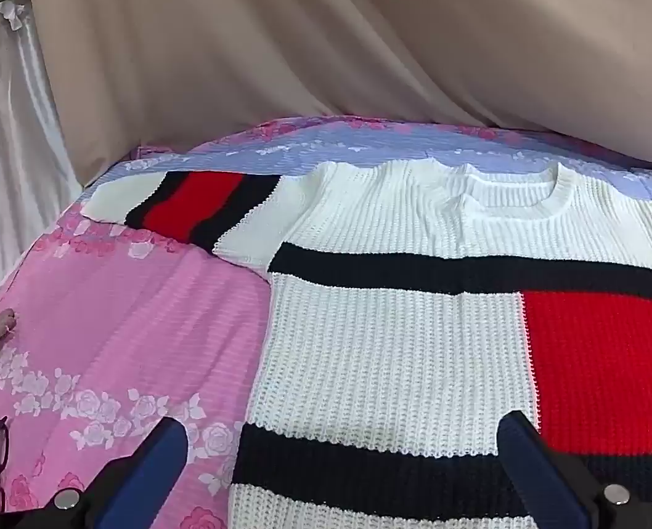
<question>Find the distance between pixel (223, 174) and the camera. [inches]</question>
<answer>20.5 inches</answer>
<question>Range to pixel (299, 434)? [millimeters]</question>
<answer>248 millimeters</answer>
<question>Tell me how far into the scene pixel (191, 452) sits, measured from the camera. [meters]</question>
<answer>0.252 meters</answer>
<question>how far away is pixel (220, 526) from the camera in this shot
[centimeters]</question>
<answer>21.0 centimeters</answer>
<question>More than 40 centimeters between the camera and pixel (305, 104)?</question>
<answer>yes</answer>
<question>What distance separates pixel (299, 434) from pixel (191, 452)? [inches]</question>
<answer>3.5 inches</answer>
